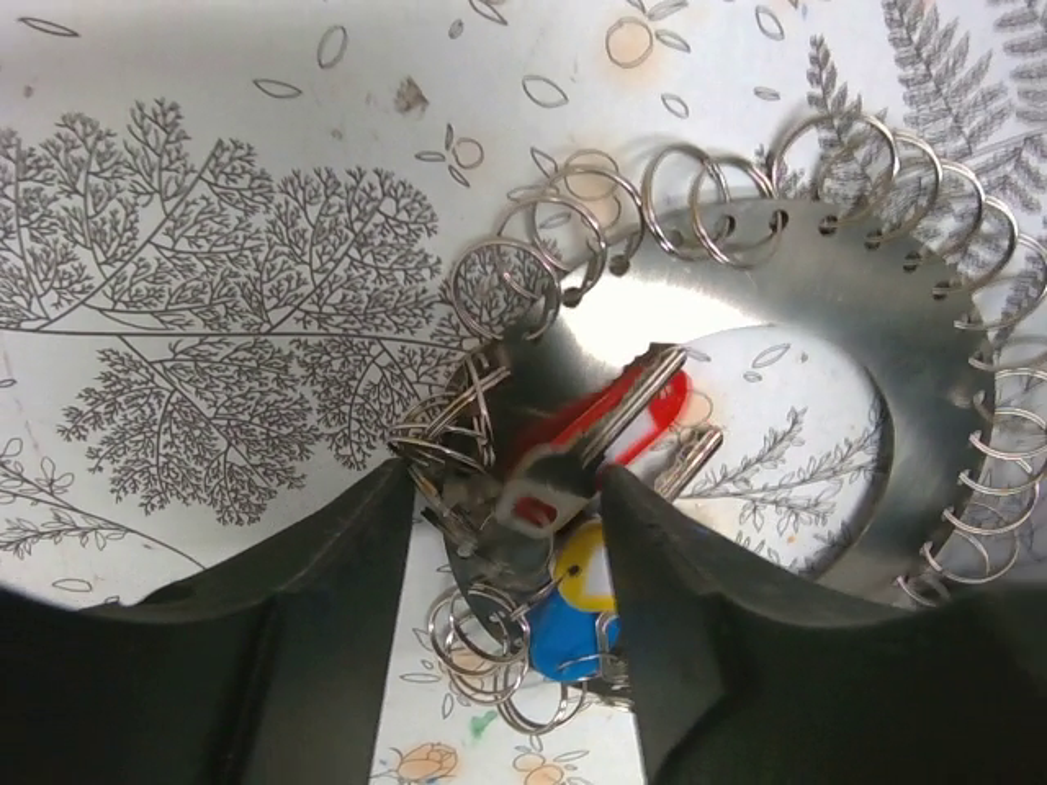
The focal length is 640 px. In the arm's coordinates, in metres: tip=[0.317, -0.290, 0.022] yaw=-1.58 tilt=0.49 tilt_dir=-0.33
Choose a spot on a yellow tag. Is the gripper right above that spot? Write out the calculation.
Yellow tag: pixel (583, 571)
Going straight down, the gripper lands at: (504, 475)
Gap right in the picture: about 0.017 m
Gap up in the picture: about -0.021 m
Picture right, in the arm's axes = (cos(yaw), sin(yaw)) = (cos(-1.58), sin(-1.58)) = (-0.009, -1.000)
Picture up, in the arm's axes = (-sin(yaw), cos(yaw)) = (1.000, -0.009)
Move = gap right * picture right + gap up * picture up = 0.017 * (-0.009, -1.000) + (-0.021) * (1.000, -0.009) = (-0.021, -0.017) m
Target = tip + move = (0.317, -0.290) + (-0.021, -0.017) = (0.296, -0.307) m
Length of the move = sqrt((-0.021)^2 + (-0.017)^2) = 0.027 m
Lined up (within 0.02 m)? 0.027 >= 0.02, so no
